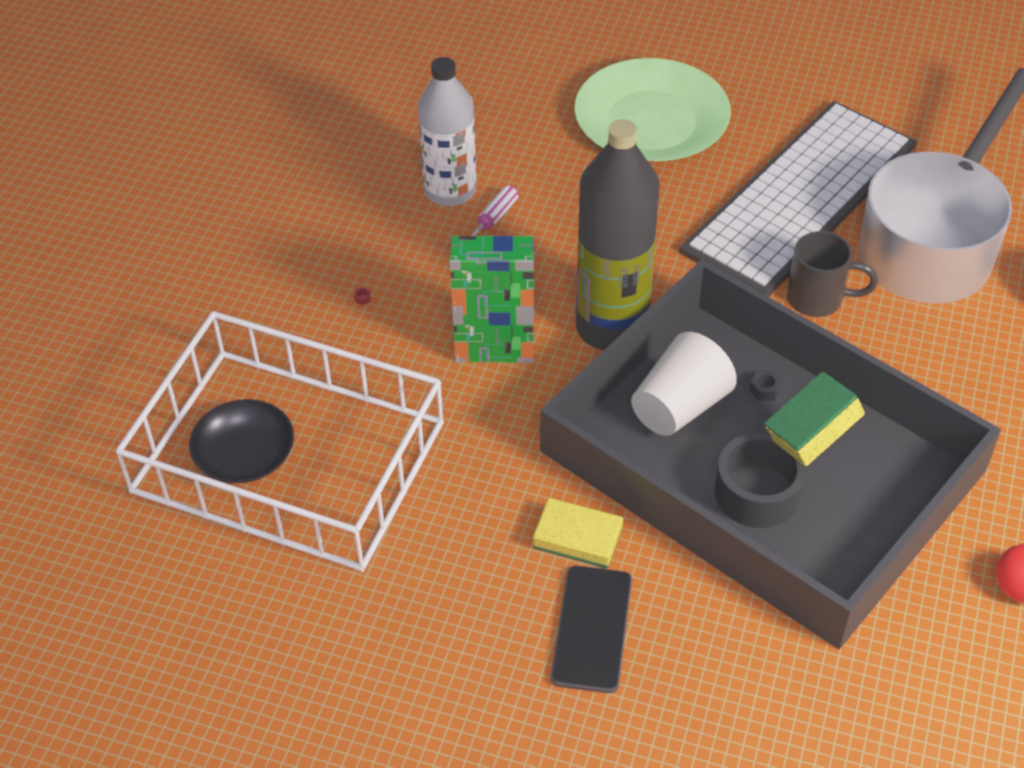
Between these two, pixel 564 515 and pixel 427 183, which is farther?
pixel 427 183

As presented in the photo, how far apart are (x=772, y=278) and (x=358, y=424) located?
54.0cm

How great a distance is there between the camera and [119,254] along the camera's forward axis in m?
2.03

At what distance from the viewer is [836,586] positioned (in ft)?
5.58

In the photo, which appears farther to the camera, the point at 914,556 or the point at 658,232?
the point at 658,232

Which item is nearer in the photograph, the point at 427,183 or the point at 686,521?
the point at 686,521

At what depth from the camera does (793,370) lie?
1893mm

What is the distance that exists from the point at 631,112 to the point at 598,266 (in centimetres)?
44.5

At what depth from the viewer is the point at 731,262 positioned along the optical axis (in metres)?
1.99

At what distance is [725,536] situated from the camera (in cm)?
166.9

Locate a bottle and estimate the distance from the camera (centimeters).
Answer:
(615, 238), 177.2 centimeters

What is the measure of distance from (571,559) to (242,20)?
103.7 cm

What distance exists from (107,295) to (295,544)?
1.508 feet

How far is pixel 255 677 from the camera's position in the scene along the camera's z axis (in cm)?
164.4

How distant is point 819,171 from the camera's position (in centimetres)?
209.0

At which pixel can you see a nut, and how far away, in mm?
(362, 299), 1963 mm

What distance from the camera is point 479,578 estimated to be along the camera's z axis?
171.7cm

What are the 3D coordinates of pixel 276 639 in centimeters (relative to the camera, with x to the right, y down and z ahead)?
(-24.4, 26.5, 167.2)

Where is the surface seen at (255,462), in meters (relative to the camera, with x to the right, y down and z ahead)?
(-0.289, 0.088, 1.814)
